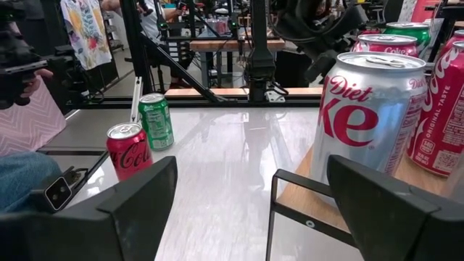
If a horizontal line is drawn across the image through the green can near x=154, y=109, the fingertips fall below it.
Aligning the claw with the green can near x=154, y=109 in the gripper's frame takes 185 millimeters left and 78 millimeters down.
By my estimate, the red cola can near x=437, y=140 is 226 millimeters from the camera.
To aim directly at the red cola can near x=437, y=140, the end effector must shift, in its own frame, down.
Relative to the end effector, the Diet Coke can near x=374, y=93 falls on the right.
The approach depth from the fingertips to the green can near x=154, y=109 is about 401 millimeters.
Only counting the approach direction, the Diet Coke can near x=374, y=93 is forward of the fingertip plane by 50 millimeters.
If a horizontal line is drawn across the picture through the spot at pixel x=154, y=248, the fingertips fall above it.
